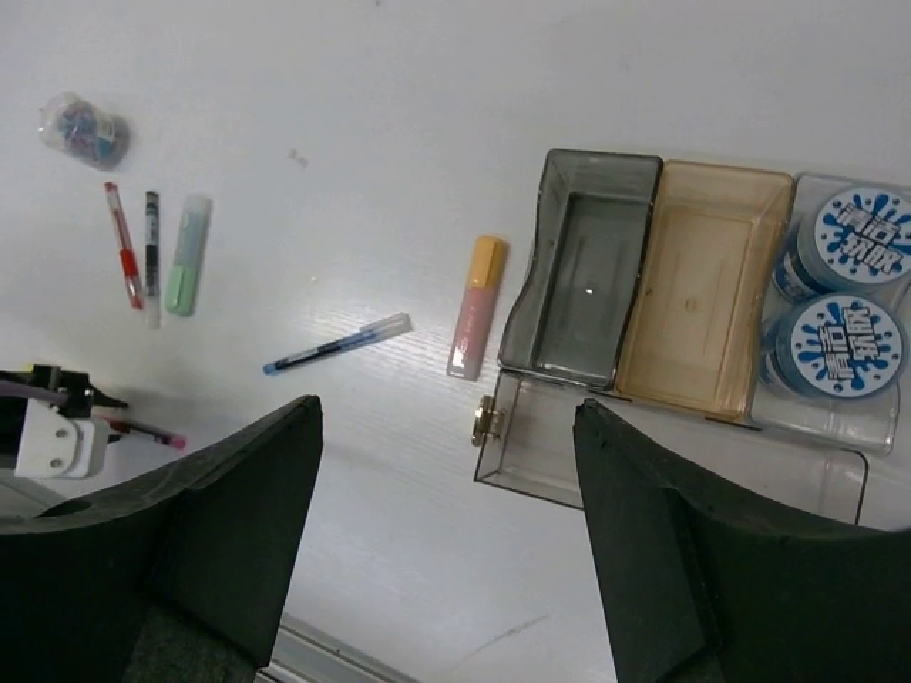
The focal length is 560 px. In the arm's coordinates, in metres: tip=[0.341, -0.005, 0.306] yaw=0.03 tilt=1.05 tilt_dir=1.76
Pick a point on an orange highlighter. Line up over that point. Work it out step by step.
Orange highlighter: at (477, 306)
Spot straight below the gripper: (565, 422)
Error right in the image ≈ -0.066 m
Error up in the image ≈ 0.090 m
Image right, in the arm's axes = (cos(yaw), sin(yaw)) = (cos(0.03), sin(0.03)) = (1.000, 0.030)
Image up, in the arm's axes = (-sin(yaw), cos(yaw)) = (-0.030, 1.000)
Move = error right * image right + error up * image up = -0.066 * (1.000, 0.030) + 0.090 * (-0.030, 1.000) = (-0.069, 0.088) m
Target = tip + move = (0.341, -0.005) + (-0.069, 0.088) = (0.272, 0.083) m
Distance to move = sqrt((-0.069)^2 + 0.088^2) = 0.112 m
Lined up to begin with (within 0.02 m)? 0.112 >= 0.02, so no
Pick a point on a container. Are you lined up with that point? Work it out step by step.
Container: at (669, 313)
Spot straight below the gripper: (565, 422)
Error right in the image ≈ 0.079 m
Error up in the image ≈ 0.080 m
Image right, in the arm's axes = (cos(yaw), sin(yaw)) = (cos(0.03), sin(0.03)) = (1.000, 0.030)
Image up, in the arm's axes = (-sin(yaw), cos(yaw)) = (-0.030, 1.000)
Move = error right * image right + error up * image up = 0.079 * (1.000, 0.030) + 0.080 * (-0.030, 1.000) = (0.077, 0.082) m
Target = tip + move = (0.341, -0.005) + (0.077, 0.082) = (0.418, 0.077) m
Distance to move = sqrt(0.077^2 + 0.082^2) = 0.112 m
Lined up (within 0.02 m)? 0.112 >= 0.02, so no
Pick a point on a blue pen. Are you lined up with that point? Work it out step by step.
Blue pen: at (338, 346)
Spot straight below the gripper: (565, 422)
Error right in the image ≈ -0.192 m
Error up in the image ≈ 0.064 m
Image right, in the arm's axes = (cos(yaw), sin(yaw)) = (cos(0.03), sin(0.03)) = (1.000, 0.030)
Image up, in the arm's axes = (-sin(yaw), cos(yaw)) = (-0.030, 1.000)
Move = error right * image right + error up * image up = -0.192 * (1.000, 0.030) + 0.064 * (-0.030, 1.000) = (-0.194, 0.058) m
Target = tip + move = (0.341, -0.005) + (-0.194, 0.058) = (0.147, 0.053) m
Distance to move = sqrt((-0.194)^2 + 0.058^2) = 0.202 m
Lined up (within 0.02 m)? 0.202 >= 0.02, so no
